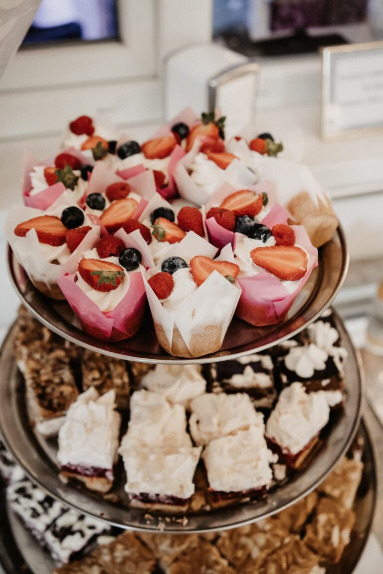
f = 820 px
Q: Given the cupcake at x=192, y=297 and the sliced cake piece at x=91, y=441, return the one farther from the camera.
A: It's the sliced cake piece.
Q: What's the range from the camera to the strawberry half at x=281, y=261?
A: Looks like 26.8 inches.
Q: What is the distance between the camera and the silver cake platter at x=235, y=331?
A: I'd say 27.8 inches.
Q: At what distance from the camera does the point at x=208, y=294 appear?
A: About 25.6 inches from the camera.
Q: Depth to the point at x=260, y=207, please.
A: I'd say 29.0 inches.
